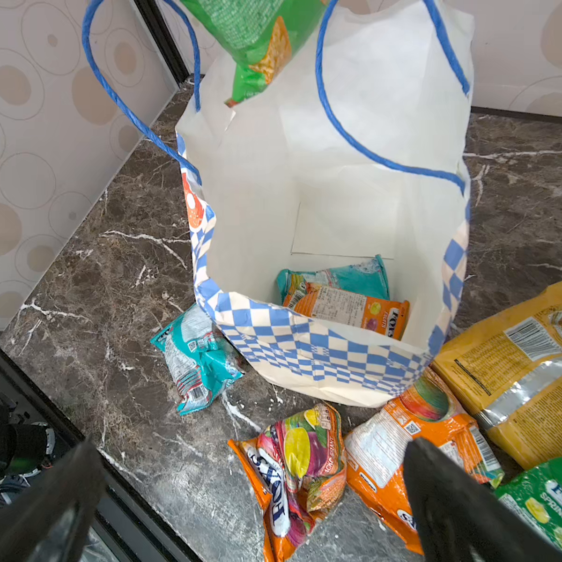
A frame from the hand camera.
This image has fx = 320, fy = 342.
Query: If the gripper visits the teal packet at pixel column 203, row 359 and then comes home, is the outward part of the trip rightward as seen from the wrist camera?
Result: no
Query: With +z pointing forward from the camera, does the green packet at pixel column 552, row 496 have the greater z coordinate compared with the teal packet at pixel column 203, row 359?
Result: no
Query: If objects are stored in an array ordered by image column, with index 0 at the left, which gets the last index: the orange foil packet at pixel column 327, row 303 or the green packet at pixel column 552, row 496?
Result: the green packet
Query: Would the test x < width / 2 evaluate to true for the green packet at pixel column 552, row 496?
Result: no
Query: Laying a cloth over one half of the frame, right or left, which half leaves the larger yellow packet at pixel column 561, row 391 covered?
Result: right
